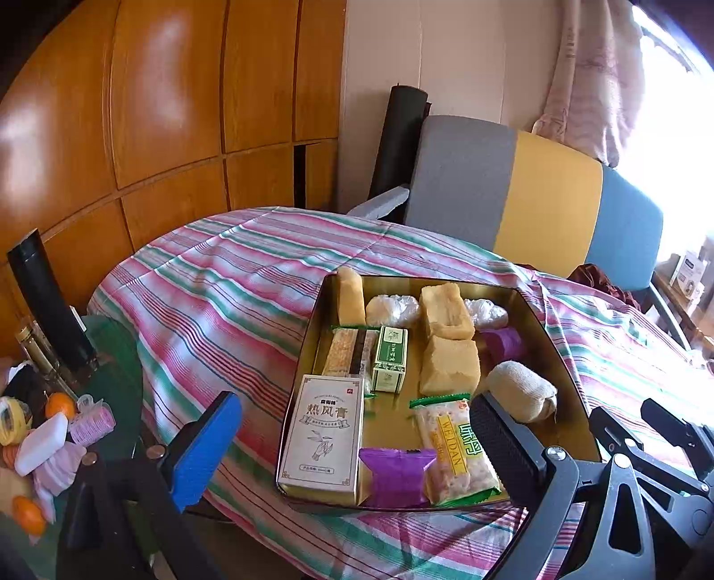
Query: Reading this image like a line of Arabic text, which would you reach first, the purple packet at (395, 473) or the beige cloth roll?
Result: the beige cloth roll
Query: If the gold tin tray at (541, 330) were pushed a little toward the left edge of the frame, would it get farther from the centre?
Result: no
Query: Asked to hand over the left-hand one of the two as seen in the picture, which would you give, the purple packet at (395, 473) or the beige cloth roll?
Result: the purple packet
